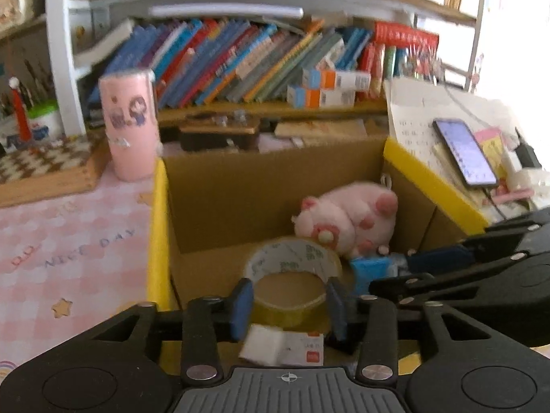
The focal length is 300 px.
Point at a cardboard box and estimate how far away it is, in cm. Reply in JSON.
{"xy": [328, 79], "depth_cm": 59.3}
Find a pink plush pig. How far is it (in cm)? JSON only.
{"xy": [352, 220], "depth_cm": 28.3}
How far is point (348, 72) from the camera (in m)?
0.597
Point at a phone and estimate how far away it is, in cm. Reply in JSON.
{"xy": [477, 173], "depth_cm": 42.6}
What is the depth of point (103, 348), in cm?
6.1
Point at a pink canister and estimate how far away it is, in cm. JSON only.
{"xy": [125, 92], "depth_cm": 34.4}
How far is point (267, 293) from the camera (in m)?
0.277
